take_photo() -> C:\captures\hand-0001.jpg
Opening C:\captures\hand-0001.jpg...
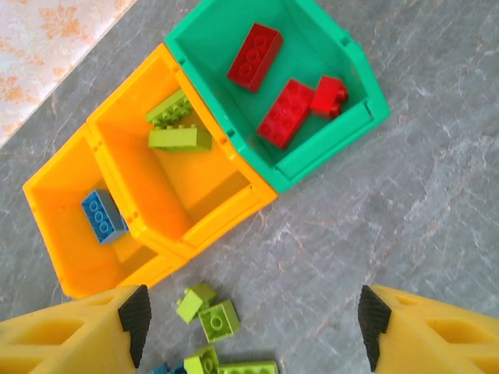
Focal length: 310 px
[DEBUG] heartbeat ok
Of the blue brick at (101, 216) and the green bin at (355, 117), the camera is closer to the green bin.
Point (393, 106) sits 28.5cm from the camera.
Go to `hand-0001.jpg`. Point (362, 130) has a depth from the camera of 26.3cm.
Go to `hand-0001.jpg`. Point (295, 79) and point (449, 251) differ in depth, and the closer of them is point (449, 251).
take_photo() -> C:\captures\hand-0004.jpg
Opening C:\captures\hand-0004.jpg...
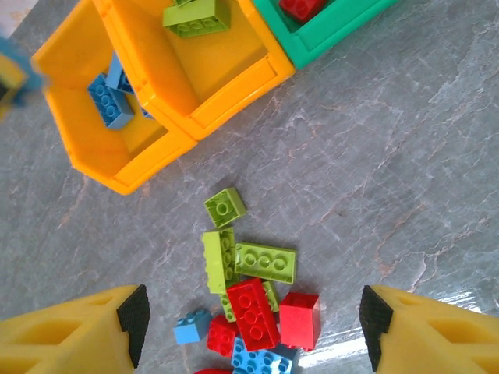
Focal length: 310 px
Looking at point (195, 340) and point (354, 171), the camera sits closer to point (354, 171).
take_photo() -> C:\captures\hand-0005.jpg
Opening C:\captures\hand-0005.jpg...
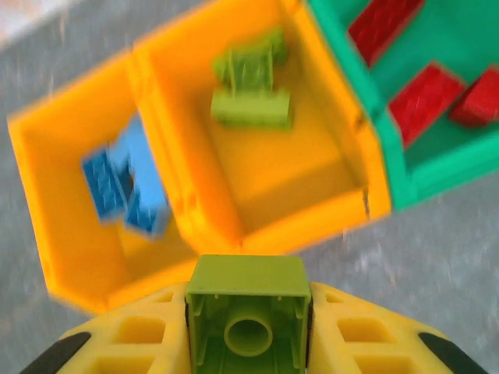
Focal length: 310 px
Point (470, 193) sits 22.7cm from the camera.
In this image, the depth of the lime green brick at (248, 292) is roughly 7.8cm.
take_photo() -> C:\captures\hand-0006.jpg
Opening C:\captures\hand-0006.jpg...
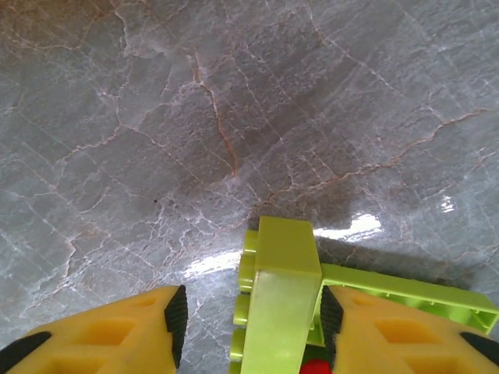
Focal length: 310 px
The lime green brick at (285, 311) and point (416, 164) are 6.6cm apart.
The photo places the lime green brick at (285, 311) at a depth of 9.0cm.
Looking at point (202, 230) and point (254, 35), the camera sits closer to point (254, 35).
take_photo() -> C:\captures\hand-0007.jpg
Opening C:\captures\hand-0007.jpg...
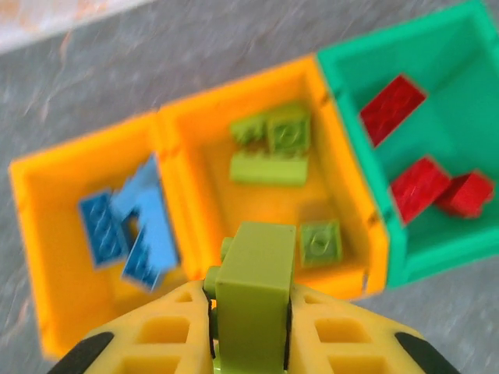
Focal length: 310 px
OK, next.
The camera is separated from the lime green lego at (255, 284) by 7.3cm.
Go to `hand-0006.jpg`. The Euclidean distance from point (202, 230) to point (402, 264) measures 7.9cm.
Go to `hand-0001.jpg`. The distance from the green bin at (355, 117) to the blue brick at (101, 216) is 31.4cm.
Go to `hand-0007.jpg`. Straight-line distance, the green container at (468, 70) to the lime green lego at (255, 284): 25.2cm.
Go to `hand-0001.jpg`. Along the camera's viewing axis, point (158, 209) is 31.4cm out.
